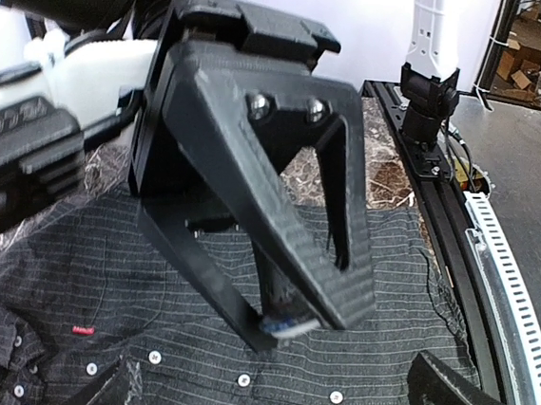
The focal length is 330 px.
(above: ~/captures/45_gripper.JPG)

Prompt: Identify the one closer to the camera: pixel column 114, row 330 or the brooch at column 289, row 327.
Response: The brooch at column 289, row 327

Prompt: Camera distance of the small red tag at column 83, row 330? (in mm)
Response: Around 285 millimetres

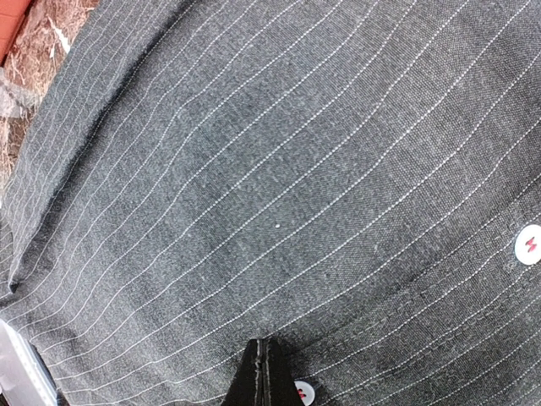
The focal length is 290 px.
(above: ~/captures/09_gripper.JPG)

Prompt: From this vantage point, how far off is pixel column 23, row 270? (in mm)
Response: Around 150 millimetres

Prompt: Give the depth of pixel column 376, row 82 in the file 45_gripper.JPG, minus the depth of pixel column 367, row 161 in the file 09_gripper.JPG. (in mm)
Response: 577 millimetres

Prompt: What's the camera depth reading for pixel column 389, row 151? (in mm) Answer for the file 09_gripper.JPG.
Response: Around 79 millimetres

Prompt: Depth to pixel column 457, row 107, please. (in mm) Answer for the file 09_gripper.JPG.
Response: Around 71 millimetres

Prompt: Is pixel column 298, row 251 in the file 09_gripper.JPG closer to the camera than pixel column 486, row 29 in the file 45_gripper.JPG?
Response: Yep

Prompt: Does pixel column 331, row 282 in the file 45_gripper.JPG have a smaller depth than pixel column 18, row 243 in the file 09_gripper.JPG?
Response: Yep

